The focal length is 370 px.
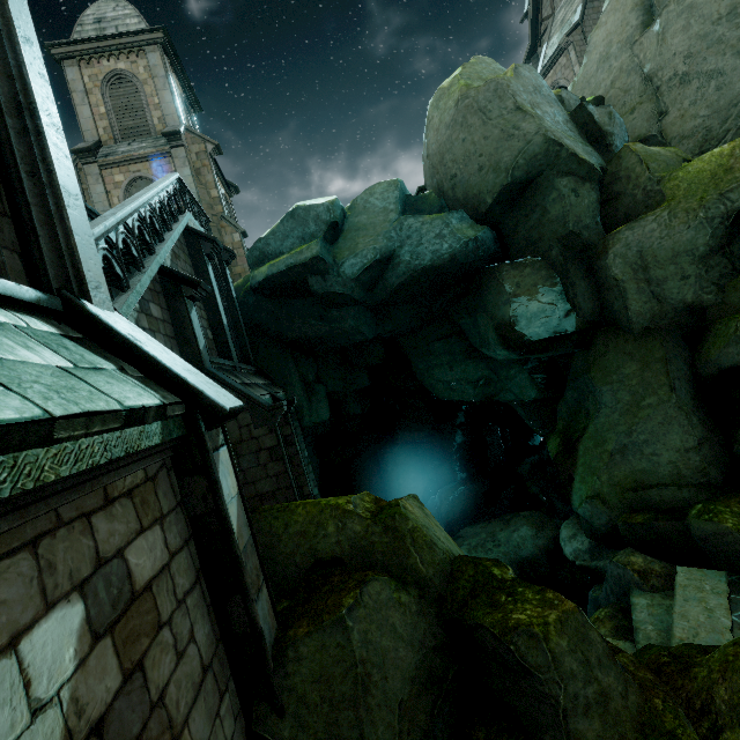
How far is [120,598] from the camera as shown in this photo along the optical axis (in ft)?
7.50

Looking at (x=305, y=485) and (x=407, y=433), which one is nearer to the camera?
(x=305, y=485)

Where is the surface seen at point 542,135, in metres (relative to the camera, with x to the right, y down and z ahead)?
(4.65, -6.30, 9.95)

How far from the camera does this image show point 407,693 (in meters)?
3.84

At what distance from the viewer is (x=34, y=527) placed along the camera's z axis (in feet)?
5.98

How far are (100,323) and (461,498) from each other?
81.1 ft

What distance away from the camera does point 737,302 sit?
9016 mm

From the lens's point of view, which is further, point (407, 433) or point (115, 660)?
point (407, 433)

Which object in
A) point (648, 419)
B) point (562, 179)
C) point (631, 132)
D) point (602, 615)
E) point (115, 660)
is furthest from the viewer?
point (631, 132)

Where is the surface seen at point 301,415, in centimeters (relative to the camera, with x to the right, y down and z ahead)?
(-299, 198, 1606)

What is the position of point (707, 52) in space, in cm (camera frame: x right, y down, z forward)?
(989, -932, 1086)

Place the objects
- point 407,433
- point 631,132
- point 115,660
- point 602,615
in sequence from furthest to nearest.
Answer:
point 407,433, point 631,132, point 602,615, point 115,660

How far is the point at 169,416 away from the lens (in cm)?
319

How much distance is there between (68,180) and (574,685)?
708 cm

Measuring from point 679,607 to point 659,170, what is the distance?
10.8 m

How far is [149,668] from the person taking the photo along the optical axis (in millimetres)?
2357

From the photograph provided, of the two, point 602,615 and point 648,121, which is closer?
point 602,615

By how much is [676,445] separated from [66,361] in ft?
39.0

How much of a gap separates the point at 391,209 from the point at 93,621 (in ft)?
42.5

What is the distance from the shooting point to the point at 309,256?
12656 millimetres

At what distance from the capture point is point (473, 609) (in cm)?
436

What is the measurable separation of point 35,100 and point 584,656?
7.70 metres

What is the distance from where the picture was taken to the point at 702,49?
35.8 feet
